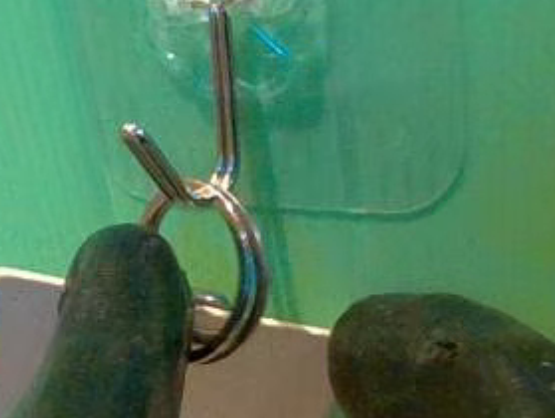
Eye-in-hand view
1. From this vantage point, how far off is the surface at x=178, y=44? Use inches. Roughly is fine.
4
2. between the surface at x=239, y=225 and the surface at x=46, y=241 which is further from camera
surface at x=46, y=241
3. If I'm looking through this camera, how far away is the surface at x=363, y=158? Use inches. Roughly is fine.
4
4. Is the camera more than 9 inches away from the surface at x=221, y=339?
Nope.
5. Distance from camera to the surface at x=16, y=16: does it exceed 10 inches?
Nope.
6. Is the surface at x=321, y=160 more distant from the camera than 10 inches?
Nope.
